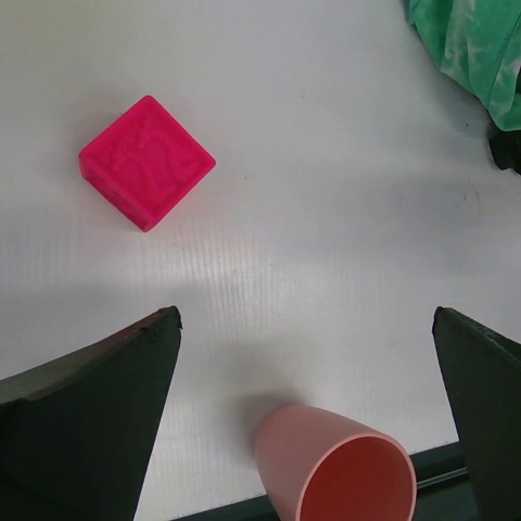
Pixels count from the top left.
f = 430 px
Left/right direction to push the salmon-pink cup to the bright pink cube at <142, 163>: left.
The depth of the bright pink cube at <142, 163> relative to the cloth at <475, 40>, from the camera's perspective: closer.
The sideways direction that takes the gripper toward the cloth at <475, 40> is right.
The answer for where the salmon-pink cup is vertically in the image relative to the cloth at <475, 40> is down.
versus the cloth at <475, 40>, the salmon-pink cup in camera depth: closer
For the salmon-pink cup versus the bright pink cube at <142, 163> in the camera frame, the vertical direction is down.
